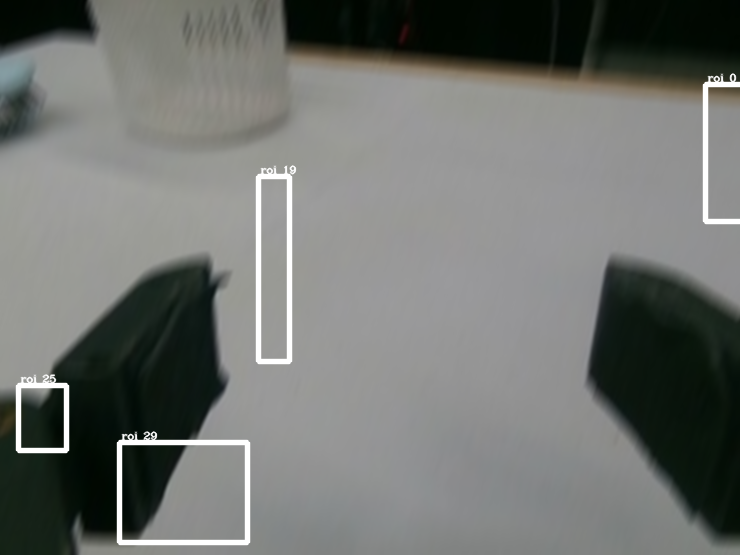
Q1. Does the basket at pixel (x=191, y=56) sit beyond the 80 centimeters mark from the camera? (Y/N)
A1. N

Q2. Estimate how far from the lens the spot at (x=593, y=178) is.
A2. approx. 31.6 centimeters

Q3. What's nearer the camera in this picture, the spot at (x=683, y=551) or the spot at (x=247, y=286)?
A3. the spot at (x=683, y=551)

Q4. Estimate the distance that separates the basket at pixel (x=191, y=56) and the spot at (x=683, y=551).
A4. approx. 33.5 centimeters

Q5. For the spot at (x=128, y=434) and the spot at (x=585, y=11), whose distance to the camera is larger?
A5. the spot at (x=585, y=11)

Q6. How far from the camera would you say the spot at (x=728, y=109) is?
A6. approx. 38.8 centimeters

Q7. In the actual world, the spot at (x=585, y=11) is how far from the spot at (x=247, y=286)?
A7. approx. 155.6 centimeters

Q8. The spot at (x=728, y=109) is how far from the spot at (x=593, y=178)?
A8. approx. 15.0 centimeters

